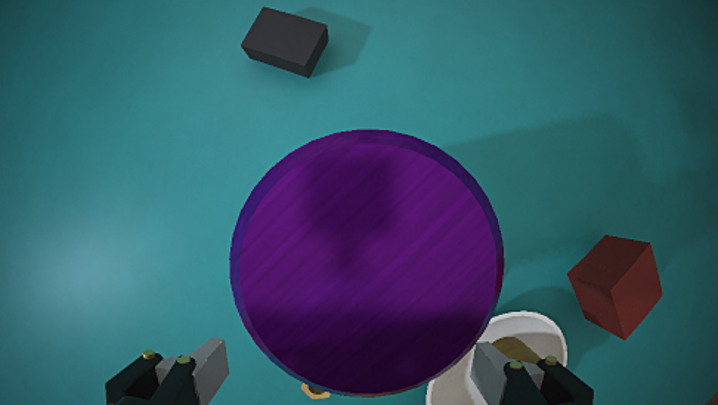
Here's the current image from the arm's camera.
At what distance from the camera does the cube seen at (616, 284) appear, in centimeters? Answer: 14.6 centimeters.
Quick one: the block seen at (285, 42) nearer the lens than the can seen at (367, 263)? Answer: nope
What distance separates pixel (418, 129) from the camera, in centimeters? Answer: Close to 18.8 centimeters.
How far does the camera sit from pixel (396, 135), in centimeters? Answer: Pixel (396, 135) sits about 6.9 centimeters away.
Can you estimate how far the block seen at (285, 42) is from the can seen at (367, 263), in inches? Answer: roughly 5.9 inches
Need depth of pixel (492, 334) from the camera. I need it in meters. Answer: Depth: 0.188 meters.
